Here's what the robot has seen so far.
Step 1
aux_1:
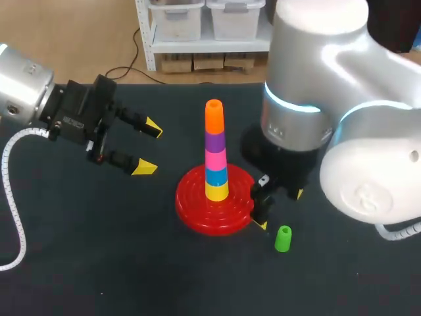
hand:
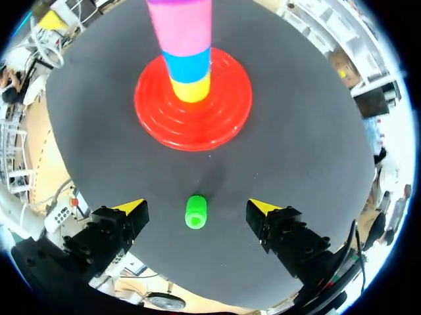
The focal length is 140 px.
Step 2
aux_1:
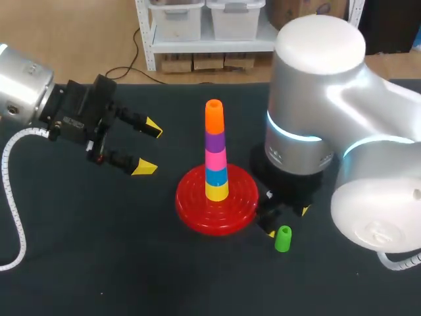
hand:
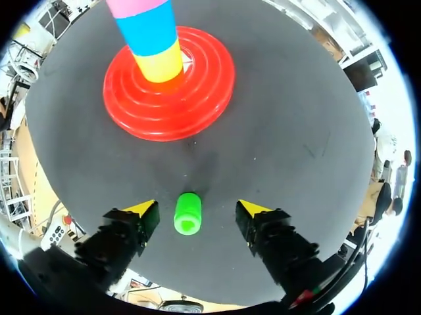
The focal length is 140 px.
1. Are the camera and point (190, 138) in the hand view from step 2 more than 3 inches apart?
Yes
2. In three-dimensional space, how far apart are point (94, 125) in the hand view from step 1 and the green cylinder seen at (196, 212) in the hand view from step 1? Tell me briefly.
About 8.9 inches apart.
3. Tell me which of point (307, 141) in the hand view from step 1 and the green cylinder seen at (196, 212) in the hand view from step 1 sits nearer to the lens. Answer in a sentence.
I'd say the green cylinder seen at (196, 212) in the hand view from step 1.
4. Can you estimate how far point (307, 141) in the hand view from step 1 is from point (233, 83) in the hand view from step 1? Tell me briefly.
Around 6.1 inches.
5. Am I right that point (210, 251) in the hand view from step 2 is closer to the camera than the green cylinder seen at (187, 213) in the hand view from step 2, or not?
No
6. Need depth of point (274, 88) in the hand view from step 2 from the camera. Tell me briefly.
About 6.2 inches.
